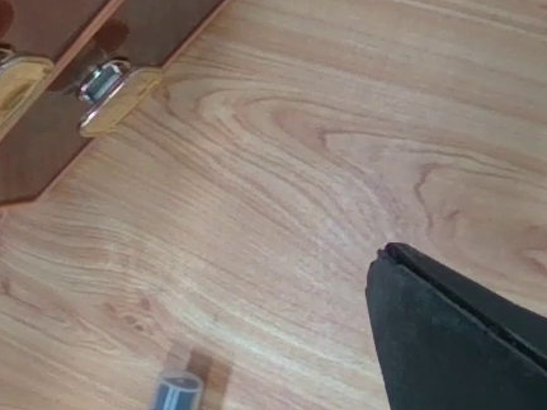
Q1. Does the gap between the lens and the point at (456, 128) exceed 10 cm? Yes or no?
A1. Yes.

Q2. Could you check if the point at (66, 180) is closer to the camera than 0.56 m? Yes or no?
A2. Yes.

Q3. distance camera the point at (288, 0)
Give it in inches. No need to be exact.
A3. 13 in.

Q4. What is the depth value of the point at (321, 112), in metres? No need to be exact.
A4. The point at (321, 112) sits about 0.32 m away.

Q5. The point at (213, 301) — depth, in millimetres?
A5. Estimated at 348 mm.

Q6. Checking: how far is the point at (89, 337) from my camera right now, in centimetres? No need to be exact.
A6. Roughly 37 cm.

